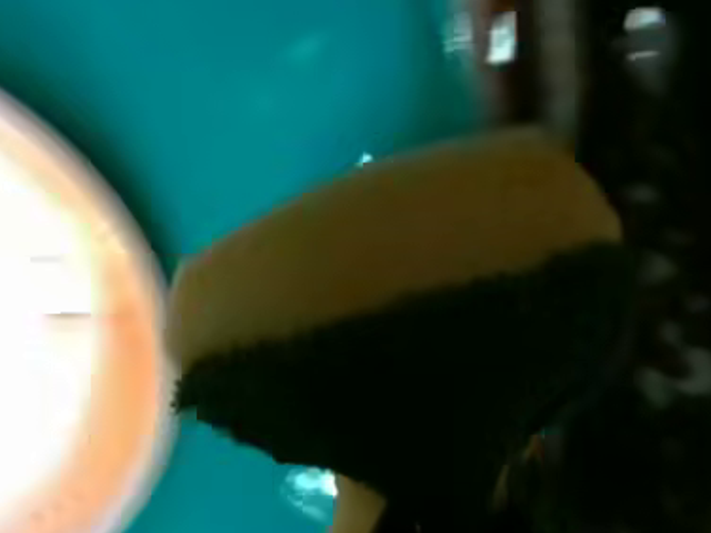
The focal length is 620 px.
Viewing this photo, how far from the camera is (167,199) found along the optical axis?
19.6cm

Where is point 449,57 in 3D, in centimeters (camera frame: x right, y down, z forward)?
(2.7, -5.8, 17.1)

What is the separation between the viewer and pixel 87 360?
0.21m

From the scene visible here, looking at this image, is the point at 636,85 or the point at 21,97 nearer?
the point at 636,85

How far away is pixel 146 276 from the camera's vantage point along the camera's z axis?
200 mm

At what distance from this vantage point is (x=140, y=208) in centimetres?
19.8

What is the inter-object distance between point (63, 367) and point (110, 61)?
97mm

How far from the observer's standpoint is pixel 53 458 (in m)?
0.22

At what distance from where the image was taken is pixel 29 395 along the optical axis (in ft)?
0.71

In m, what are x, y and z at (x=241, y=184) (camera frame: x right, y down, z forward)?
(-0.033, -0.024, 0.191)

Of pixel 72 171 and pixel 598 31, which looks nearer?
pixel 598 31

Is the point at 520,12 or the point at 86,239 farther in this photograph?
the point at 86,239

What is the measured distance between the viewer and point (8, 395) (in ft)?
0.71

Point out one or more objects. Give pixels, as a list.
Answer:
- yellow sponge (398, 216)

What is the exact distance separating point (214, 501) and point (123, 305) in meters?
0.07

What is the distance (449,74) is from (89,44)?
103mm

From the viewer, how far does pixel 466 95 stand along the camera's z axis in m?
0.17
